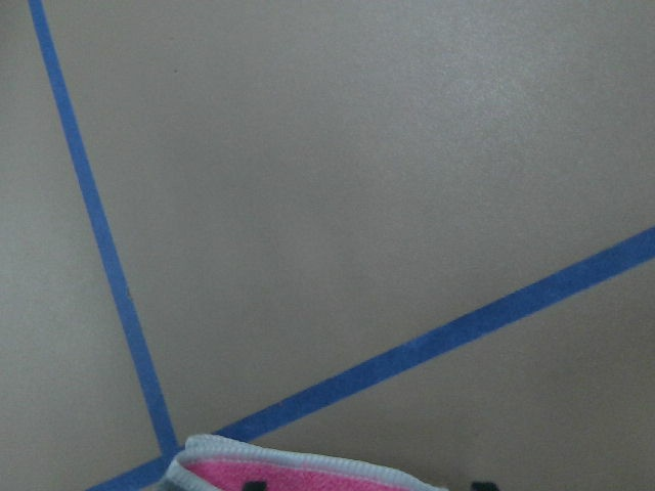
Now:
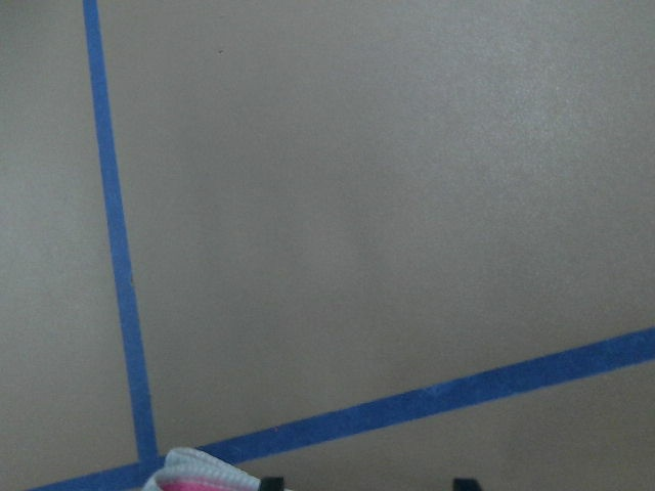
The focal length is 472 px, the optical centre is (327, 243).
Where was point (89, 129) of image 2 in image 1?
[66, 161]
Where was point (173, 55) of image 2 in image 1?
[133, 80]
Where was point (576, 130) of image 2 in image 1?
[505, 91]
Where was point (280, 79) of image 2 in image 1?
[235, 86]
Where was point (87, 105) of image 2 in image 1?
[60, 139]
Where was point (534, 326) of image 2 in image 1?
[493, 272]
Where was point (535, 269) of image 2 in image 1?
[486, 221]
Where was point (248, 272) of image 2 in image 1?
[233, 268]
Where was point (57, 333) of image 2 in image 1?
[68, 354]
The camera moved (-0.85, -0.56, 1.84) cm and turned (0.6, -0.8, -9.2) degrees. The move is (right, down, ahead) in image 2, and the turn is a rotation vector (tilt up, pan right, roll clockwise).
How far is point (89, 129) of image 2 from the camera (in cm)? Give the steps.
In image 1: (66, 161)
Lens distortion: small
With the camera's turn undone = (66, 161) rotated by (-0.6, 0.8, 9.2) degrees = (91, 127)
Disparity in x = 91 - 89 = 2 px, too small to triangulate
Depth by eye ≈ 25.8 cm
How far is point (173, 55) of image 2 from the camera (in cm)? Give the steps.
In image 1: (133, 80)
Lens distortion: small
With the camera's turn undone = (133, 80) rotated by (-0.6, 0.8, 9.2) degrees = (169, 58)
Disparity in x = 169 - 173 = -4 px, too small to triangulate
Depth by eye ≈ 25.2 cm
